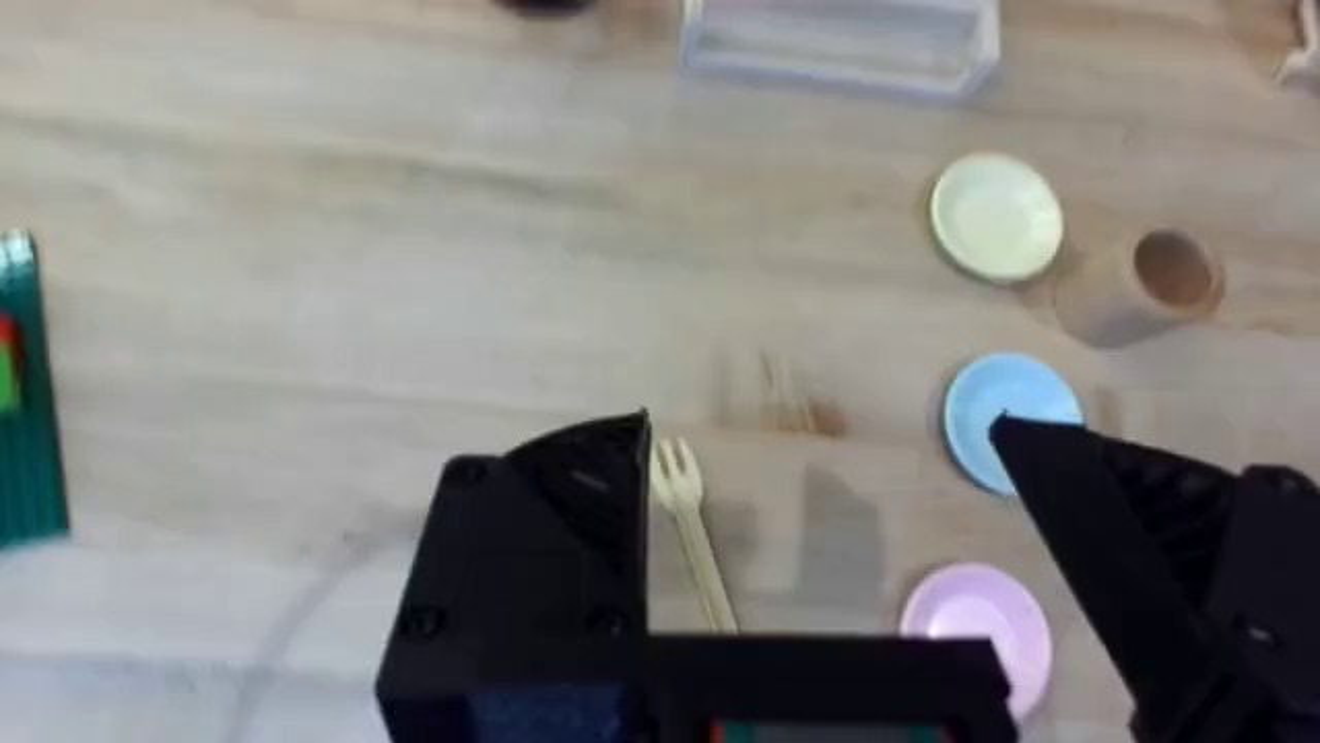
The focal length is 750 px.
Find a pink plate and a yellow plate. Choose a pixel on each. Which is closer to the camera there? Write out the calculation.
Pink plate: pixel (970, 601), depth: about 38.7 cm
Yellow plate: pixel (997, 213), depth: about 45.1 cm
Compare the depths: 38.7 < 45.1
Closer: pink plate
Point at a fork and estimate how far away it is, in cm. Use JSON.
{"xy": [675, 473], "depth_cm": 39.3}
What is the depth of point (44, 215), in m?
0.396
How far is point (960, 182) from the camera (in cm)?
45.0
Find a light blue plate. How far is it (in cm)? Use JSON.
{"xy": [1005, 382], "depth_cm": 42.1}
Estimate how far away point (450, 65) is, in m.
0.446
